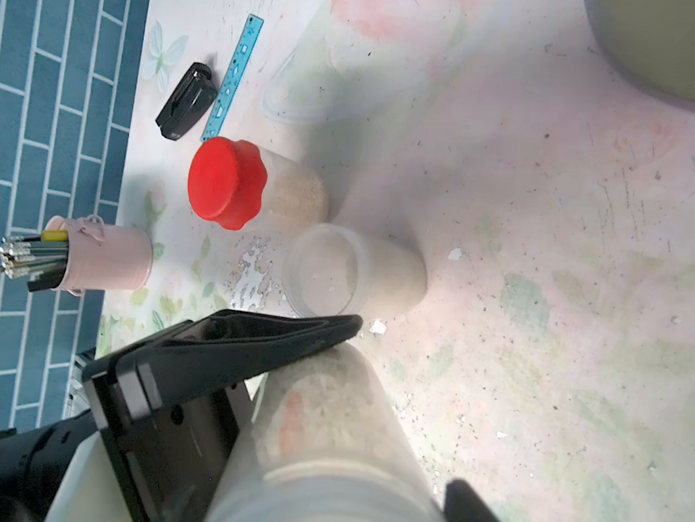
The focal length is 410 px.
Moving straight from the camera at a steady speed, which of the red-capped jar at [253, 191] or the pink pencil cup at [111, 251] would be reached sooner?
The red-capped jar
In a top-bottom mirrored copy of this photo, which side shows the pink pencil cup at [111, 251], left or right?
Left
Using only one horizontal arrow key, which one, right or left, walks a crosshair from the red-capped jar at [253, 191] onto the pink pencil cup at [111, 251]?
Left
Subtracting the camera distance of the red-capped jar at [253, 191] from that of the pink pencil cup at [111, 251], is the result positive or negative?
Positive
